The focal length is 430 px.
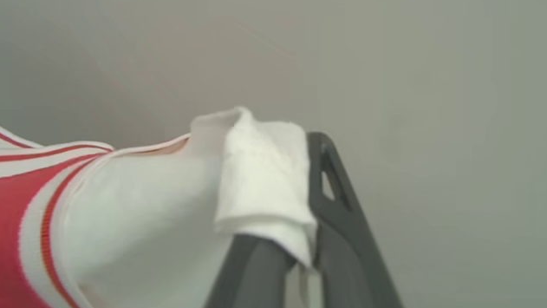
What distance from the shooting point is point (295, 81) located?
0.35 metres

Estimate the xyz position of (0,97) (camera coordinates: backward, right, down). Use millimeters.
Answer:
(-479, -306, -63)

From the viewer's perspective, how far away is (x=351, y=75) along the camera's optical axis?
0.33 meters

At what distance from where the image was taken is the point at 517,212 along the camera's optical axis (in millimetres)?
358

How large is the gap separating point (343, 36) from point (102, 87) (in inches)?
9.71

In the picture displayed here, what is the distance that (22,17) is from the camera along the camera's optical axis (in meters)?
0.40

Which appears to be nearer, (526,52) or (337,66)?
(526,52)

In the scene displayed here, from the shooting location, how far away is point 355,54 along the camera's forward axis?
1.042 ft

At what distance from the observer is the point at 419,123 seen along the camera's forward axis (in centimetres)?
33.6

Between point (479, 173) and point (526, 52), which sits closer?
point (526, 52)

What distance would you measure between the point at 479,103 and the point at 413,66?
0.06 m

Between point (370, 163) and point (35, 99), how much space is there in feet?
1.18

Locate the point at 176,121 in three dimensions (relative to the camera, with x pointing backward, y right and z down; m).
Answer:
(-0.416, -0.094, -0.032)

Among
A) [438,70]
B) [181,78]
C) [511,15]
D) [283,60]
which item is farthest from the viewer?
[181,78]

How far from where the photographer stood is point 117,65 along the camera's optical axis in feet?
1.30

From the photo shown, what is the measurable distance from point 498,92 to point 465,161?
2.63 inches

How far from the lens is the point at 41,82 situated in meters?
0.44

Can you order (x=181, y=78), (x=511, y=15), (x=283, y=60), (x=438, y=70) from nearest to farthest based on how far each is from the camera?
1. (x=511, y=15)
2. (x=438, y=70)
3. (x=283, y=60)
4. (x=181, y=78)

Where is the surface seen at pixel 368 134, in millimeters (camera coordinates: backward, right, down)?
(-357, 80, -17)

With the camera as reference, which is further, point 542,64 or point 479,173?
point 479,173

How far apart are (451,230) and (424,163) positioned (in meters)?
0.08

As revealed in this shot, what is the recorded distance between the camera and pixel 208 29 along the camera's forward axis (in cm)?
34.4

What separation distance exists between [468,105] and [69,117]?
393 millimetres
